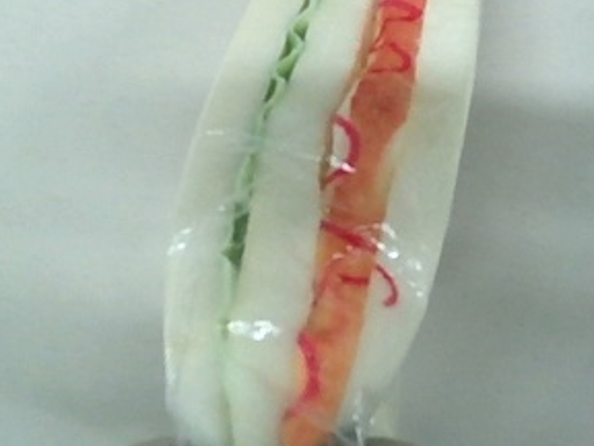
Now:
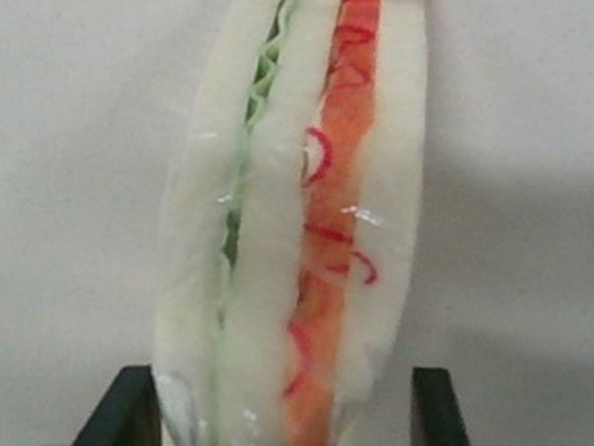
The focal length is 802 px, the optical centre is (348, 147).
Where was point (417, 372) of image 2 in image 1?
on the gripper
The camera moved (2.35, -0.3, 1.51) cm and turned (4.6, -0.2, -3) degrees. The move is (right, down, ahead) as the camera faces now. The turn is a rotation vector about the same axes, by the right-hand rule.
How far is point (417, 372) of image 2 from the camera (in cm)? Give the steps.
Same point in image 1: it moves with the camera, so can't triangulate
Estimated depth ≈ 15.1 cm
